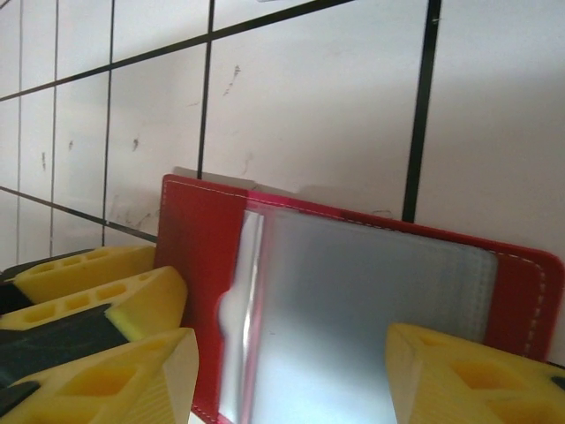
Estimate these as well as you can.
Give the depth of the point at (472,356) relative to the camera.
about 7.0 centimetres
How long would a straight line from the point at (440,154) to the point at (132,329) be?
about 11.5 centimetres
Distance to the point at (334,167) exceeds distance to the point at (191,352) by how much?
about 2.8 centimetres
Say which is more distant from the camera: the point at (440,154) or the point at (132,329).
the point at (132,329)
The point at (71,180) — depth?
about 26.5 centimetres
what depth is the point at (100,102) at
about 23.1 centimetres
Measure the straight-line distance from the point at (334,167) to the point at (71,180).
about 23.2 centimetres
